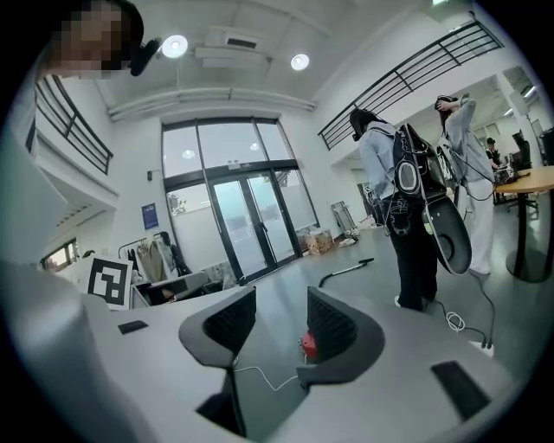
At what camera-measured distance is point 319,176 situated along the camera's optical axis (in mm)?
3749

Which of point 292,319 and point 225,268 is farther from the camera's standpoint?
point 225,268

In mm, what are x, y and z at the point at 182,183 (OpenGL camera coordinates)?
(-2064, 836, -2338)

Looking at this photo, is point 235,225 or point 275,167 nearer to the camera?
point 235,225

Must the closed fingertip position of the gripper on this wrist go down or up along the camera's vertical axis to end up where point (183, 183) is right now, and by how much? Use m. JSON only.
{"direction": "up", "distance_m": 0.892}

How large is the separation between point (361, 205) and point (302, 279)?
398.6 centimetres

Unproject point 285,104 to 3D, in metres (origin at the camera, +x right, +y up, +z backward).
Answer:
(0.168, 4.011, -3.525)

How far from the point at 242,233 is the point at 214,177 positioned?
141.2 centimetres

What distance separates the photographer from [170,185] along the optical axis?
87.38 inches

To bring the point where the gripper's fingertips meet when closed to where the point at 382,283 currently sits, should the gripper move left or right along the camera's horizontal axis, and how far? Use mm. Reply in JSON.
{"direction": "right", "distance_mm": 1201}

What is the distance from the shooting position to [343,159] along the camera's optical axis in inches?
147.87

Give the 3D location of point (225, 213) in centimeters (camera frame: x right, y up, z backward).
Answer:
(-119.2, 22.2, -274.0)

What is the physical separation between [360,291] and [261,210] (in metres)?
2.53

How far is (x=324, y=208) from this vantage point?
143.83 inches

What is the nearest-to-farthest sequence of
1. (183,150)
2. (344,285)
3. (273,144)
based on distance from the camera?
(344,285) → (183,150) → (273,144)

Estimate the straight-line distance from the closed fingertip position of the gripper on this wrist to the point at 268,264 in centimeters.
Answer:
304.0

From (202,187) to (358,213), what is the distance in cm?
486.8

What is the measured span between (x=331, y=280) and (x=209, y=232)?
2.43 metres

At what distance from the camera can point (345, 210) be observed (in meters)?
3.78

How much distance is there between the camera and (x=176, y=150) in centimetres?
237.0

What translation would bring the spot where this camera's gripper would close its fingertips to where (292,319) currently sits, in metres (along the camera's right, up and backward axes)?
(0.135, -0.986, -1.125)

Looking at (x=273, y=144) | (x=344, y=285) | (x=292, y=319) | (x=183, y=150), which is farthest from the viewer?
(x=273, y=144)

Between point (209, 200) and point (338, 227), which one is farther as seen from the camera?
point (338, 227)

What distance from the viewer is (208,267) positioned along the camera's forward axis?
94.54 inches

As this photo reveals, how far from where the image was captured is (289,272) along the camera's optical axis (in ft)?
8.59

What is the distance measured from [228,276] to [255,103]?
4.83m

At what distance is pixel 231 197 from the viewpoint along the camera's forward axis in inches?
111.96
